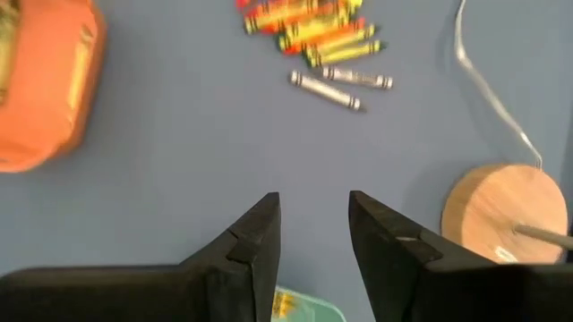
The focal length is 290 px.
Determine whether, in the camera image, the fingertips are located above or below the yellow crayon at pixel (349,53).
below
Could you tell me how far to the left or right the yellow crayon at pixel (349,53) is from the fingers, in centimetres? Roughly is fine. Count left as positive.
-5
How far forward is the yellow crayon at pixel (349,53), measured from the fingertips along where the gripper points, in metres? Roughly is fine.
0.22
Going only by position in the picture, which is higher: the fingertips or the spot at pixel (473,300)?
the fingertips
